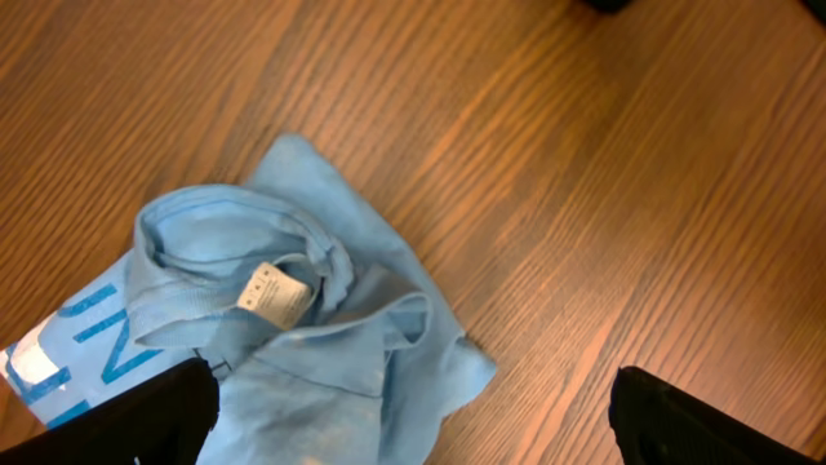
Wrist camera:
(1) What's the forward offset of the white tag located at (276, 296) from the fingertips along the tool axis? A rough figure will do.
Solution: 0.10m
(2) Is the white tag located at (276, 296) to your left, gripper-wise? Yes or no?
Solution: yes
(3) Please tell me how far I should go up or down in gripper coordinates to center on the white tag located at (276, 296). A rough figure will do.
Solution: 0.05m down
